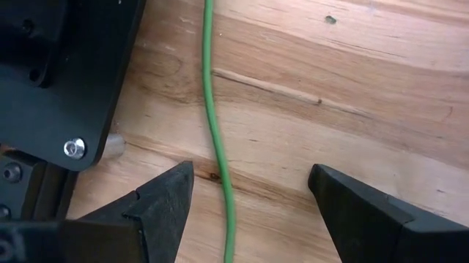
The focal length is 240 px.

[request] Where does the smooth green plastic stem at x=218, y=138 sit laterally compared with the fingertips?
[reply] I'd say 0.7 in left.
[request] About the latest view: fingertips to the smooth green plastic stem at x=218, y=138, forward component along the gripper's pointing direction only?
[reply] 0.3 in or so.
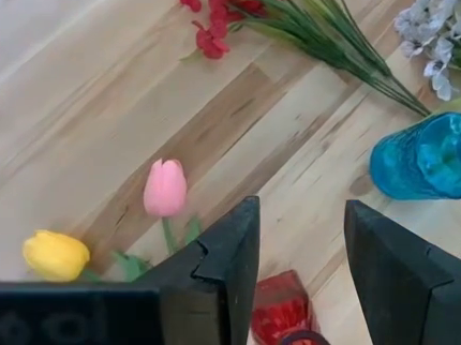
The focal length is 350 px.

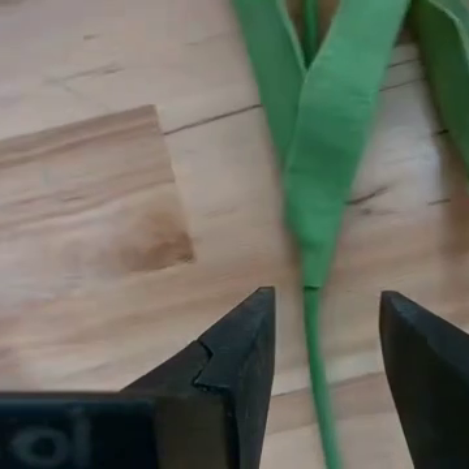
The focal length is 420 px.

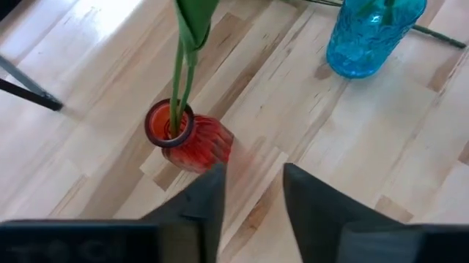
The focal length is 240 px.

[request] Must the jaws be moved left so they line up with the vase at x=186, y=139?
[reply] Yes.
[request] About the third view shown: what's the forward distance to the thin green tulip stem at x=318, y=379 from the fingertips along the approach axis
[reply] Around 0.2 in forward.
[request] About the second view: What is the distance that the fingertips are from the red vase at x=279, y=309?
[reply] 5.6 in away.
